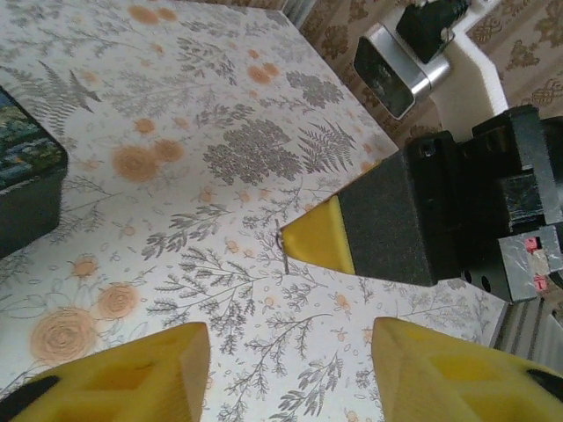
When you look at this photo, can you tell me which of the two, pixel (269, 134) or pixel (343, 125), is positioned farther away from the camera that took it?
That's pixel (343, 125).
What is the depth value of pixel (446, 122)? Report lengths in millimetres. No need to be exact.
Depth: 173 millimeters.
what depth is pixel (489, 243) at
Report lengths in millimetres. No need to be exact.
Around 124 millimeters.
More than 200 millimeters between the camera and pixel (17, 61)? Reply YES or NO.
YES.
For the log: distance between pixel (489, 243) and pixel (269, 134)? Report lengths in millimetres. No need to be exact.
390 millimeters
